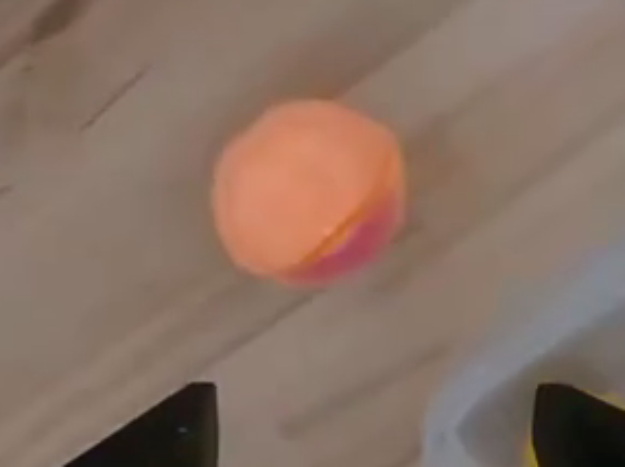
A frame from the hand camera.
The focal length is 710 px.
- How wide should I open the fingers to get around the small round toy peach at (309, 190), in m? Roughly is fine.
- 0.05 m.
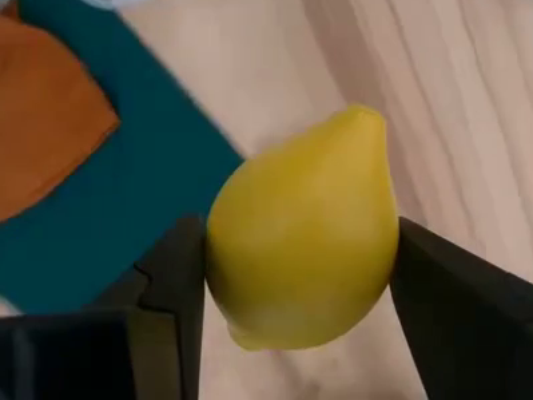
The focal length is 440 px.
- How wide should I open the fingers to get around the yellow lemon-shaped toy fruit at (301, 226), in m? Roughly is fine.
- 0.04 m.
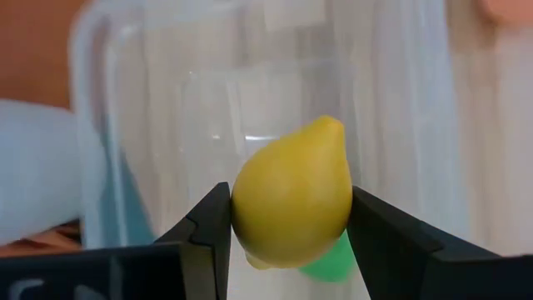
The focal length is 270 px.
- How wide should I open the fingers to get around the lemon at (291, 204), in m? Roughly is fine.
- 0.04 m.
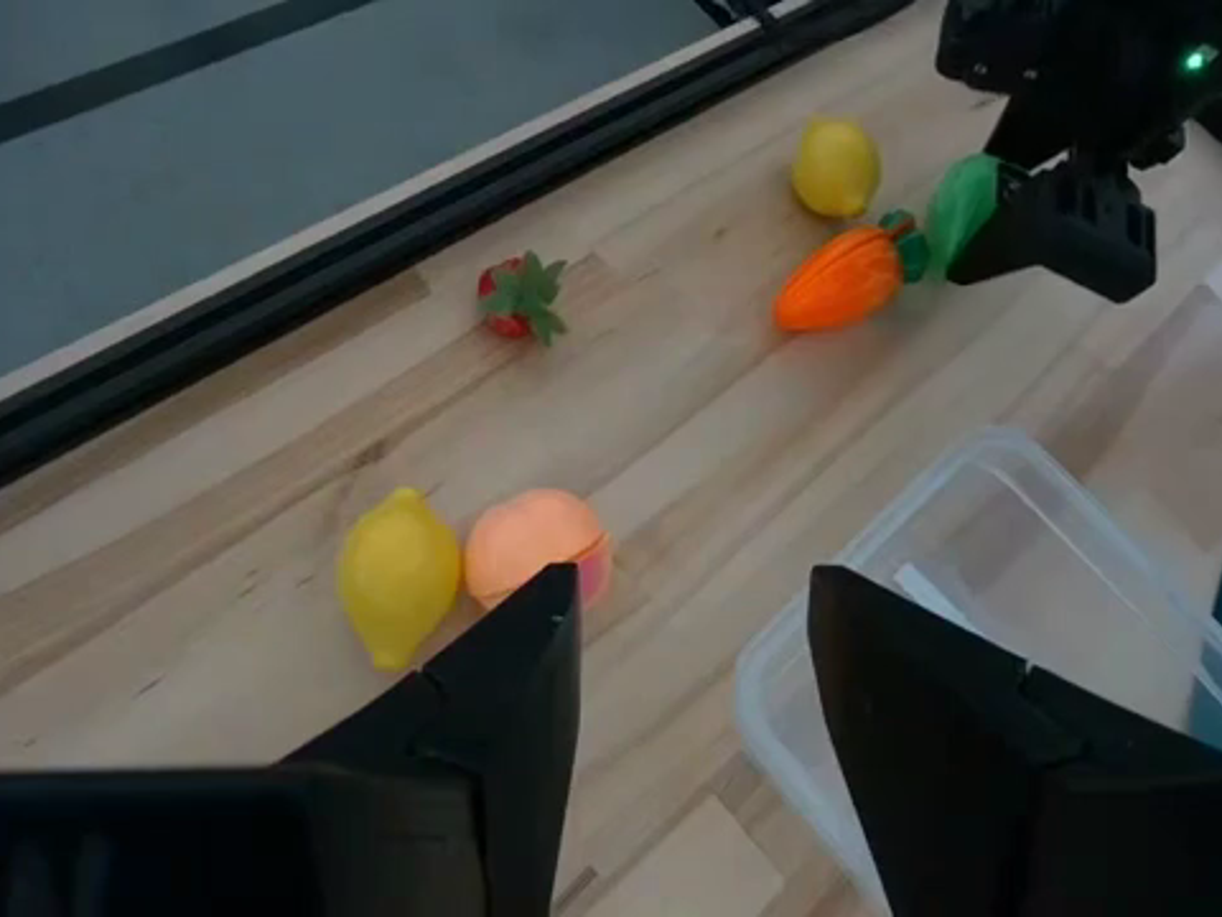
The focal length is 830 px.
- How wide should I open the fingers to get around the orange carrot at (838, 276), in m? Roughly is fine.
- 0.04 m.
